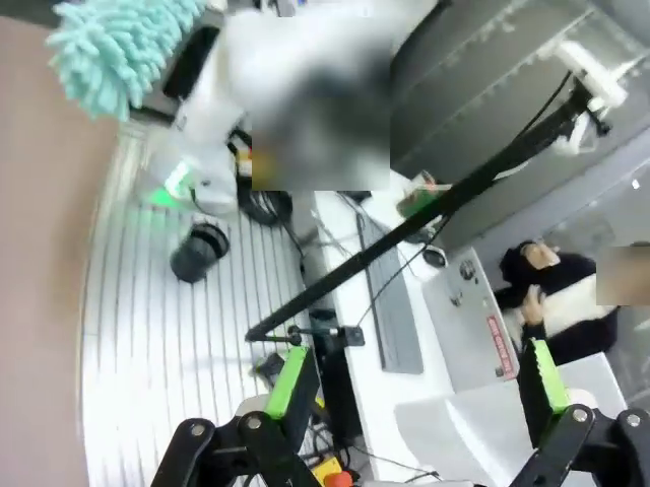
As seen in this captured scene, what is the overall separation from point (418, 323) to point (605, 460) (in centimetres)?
89.7

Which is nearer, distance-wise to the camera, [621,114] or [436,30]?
[621,114]

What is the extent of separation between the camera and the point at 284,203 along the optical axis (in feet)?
3.091

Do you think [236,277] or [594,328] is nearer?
[236,277]

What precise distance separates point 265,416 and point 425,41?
3715 mm

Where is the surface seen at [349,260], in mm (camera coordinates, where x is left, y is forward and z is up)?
(-30, 431, -13)

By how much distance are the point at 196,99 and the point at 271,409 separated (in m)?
0.649

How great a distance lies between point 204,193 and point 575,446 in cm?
77.4

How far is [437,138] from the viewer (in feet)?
9.519

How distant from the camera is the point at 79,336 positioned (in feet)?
1.237

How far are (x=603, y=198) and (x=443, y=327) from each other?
1.900 metres

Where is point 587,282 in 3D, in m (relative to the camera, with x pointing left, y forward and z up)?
(-0.932, 1.069, -0.119)

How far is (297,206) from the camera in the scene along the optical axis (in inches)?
36.68

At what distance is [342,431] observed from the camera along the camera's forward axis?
0.691m

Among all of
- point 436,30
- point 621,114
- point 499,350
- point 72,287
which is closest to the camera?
point 72,287

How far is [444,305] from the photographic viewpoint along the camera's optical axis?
35.60 inches

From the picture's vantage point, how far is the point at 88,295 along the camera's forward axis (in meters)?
0.541

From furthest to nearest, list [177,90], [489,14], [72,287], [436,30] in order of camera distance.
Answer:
1. [436,30]
2. [489,14]
3. [177,90]
4. [72,287]

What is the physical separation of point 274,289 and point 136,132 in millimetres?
503

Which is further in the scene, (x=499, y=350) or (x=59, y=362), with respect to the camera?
(x=499, y=350)

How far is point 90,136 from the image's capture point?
51.3 cm

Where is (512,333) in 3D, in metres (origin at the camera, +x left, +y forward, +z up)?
(-0.696, 1.221, -0.313)

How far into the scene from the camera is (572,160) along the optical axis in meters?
2.091
